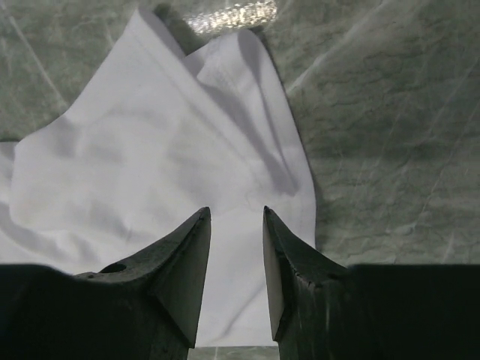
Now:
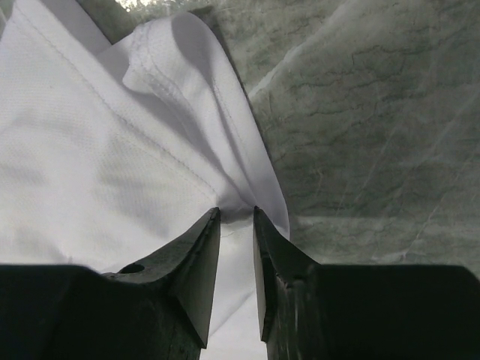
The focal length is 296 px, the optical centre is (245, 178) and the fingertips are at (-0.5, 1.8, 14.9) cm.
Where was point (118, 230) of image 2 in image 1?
[172, 206]
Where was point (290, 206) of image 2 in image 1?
[316, 183]
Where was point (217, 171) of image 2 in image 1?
[258, 153]
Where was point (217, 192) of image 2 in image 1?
[256, 171]
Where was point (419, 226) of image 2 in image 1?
[424, 199]
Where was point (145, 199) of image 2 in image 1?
[198, 176]
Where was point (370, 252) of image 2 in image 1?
[384, 225]
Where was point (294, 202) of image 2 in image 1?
[320, 180]
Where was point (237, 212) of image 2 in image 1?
[272, 188]
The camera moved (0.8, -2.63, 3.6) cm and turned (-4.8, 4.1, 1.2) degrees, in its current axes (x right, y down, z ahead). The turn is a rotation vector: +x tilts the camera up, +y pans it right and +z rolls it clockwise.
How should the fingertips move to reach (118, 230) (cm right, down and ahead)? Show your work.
Same point in image 1: (172, 206)
Lens distortion: small
Corrected for the turn = (172, 206) rotated by (4.8, -4.1, -1.2) degrees = (150, 183)
Shift in y = 183 − 230 = -47 px
Pixels from centre = 183 − 178 = 5 px
Depth = (focal length × move down − pixels from centre × move ahead) / shift = (296 × (-2.63) − 5 × 3.6) / (-47) = (-778.48 − 18) / (-47) = -796.48 / (-47) = 16.9 cm
Right of the camera ≈ -7.4 cm
Down from the camera ≈ 3.0 cm
Offset = (right, down, depth) − fingertips = (-7.4, 3.0, 16.9) − (-0.5, 1.8, 14.9) = (-6.9, 1.2, 2.0) cm
Would closing now pinch that exact spot? no
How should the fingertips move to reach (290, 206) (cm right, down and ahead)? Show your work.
Same point in image 1: (316, 183)
Lens distortion: small
Corrected for the turn = (316, 183) rotated by (4.8, -4.1, -1.2) degrees = (294, 157)
Shift in y = 157 − 206 = -49 px
Pixels from centre = 157 − 178 = -21 px
Depth = (focal length × move down − pixels from centre × move ahead) / shift = (296 × (-2.63) − (-21) × 3.6) / (-49) = (-778.48 − (-75.6)) / (-49) = -702.88 / (-49) = 14.3 cm
Right of the camera = (x − centre x) × depth / focal length = (290 − 245) × 14.3 / 296 = 2.2 cm
Down from the camera = (y − centre y) × depth / focal length = (206 − 178) × 14.3 / 296 = 1.4 cm
Offset = (right, down, depth) − fingertips = (2.2, 1.4, 14.3) − (-0.5, 1.8, 14.9) = (2.7, -0.4, -0.6) cm
Would closing now pinch that exact spot? maybe
